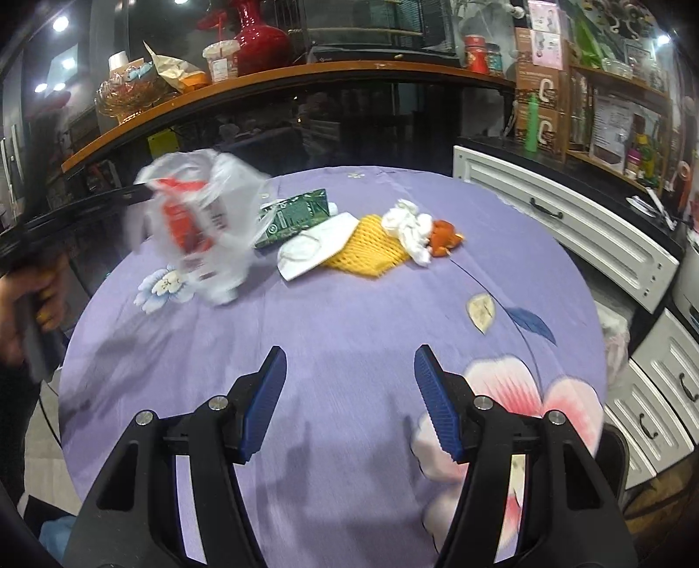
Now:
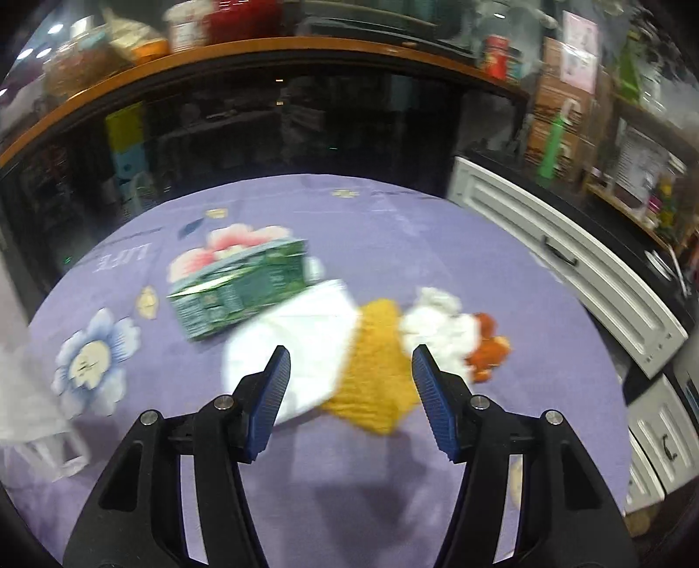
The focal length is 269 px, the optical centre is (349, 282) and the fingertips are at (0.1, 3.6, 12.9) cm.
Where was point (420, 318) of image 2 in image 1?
[392, 215]
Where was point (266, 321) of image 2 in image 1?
[303, 234]
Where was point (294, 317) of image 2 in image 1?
[320, 229]
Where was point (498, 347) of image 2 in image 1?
[450, 233]
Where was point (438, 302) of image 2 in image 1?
[405, 206]
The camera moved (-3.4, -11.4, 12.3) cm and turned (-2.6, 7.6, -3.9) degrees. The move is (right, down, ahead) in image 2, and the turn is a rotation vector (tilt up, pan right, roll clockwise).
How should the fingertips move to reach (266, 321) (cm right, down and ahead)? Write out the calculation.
Same point in image 1: (303, 234)
Lens distortion: small
Without the rotation = (303, 234) rotated by (2.6, -7.6, 3.9) degrees = (269, 215)
Shift in y = 215 - 321 = -106 px
Pixels from centre = 215 - 282 = -67 px
Depth = (focal length × move down - pixels from centre × move ahead) / shift = (269 × (-11.4) - (-67) × 12.3) / (-106) = (-3066.6 - (-824.1)) / (-106) = -2242.5 / (-106) = 21.2 cm
Right of the camera ≈ -6.8 cm
Down from the camera ≈ 3.2 cm
From the fingertips = (right, down, depth) - fingertips = (-6.8, 3.2, 21.2) - (0.1, 3.6, 12.9) = (-6.9, -0.4, 8.3) cm
Is that point where the fingertips would close? no
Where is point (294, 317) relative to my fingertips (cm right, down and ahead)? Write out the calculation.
Same point in image 1: (320, 229)
Lens distortion: small
Without the rotation = (320, 229) rotated by (2.6, -7.6, 3.9) degrees = (287, 212)
Shift in y = 212 - 317 = -105 px
Pixels from centre = 212 - 282 = -70 px
Depth = (focal length × move down - pixels from centre × move ahead) / shift = (269 × (-11.4) - (-70) × 12.3) / (-105) = (-3066.6 - (-861)) / (-105) = -2205.6 / (-105) = 21.0 cm
Right of the camera = (x - centre x) × depth / focal length = (294 - 349) × 21.0 / 269 = -4.3 cm
Down from the camera = (y - centre y) × depth / focal length = (317 - 282) × 21.0 / 269 = 2.7 cm
From the fingertips = (right, down, depth) - fingertips = (-4.3, 2.7, 21.0) - (0.1, 3.6, 12.9) = (-4.4, -0.9, 8.1) cm
Is that point where the fingertips would close? no
